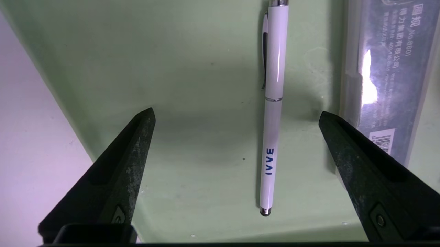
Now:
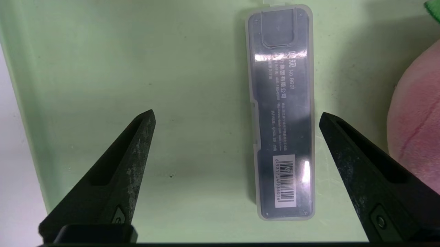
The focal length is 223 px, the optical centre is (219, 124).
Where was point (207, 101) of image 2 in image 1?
[288, 76]
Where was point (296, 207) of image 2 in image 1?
hidden
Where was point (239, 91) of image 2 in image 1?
[328, 60]
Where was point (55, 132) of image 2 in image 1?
[107, 129]
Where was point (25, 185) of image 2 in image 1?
hidden
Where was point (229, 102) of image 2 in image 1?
[314, 74]
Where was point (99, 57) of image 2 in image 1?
[147, 34]
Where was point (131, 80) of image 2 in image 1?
[192, 60]
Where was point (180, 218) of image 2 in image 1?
[255, 195]
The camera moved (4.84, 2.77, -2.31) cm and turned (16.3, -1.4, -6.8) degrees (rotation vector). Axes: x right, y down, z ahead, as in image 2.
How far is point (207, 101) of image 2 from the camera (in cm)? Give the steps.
In image 1: (288, 76)
Lens distortion: small
With the camera's turn undone = (288, 76) rotated by (-16.3, 1.4, 6.8) degrees = (294, 149)
Disparity in x = 294 - 207 = 87 px
Pixels from centre = 294 - 219 = 75 px
Depth = (focal length * move right - pixels from centre * move ahead) / disparity = (223 * 4.84 - 75 * (-2.31)) / 87 = (1079.32 - (-173.25)) / 87 = 1252.57 / 87 = 14.4 cm
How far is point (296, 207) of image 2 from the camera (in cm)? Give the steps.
In image 1: hidden, so can't triangulate
Estimated depth ~ 13.6 cm
